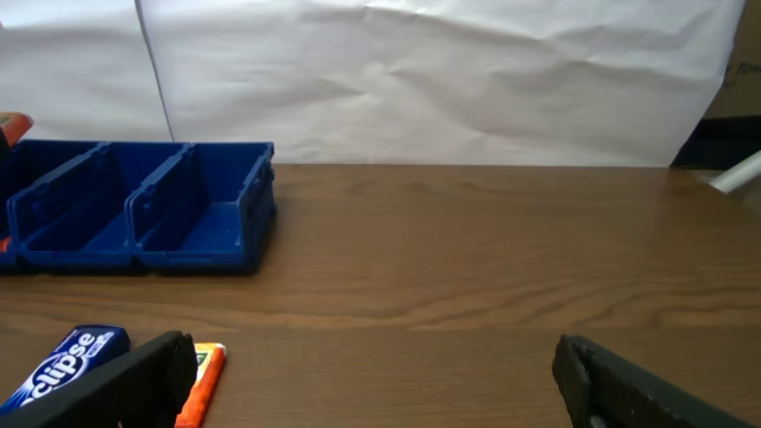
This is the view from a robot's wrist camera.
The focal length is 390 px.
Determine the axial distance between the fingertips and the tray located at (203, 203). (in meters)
0.344 m.
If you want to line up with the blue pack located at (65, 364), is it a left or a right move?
Left.
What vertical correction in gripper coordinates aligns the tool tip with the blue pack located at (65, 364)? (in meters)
Down by 0.130 m.
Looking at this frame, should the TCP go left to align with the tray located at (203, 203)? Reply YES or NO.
YES.
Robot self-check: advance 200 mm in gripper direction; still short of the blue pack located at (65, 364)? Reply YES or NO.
NO.
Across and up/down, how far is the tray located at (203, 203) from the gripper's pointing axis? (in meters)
Left by 0.218 m, down by 0.134 m.
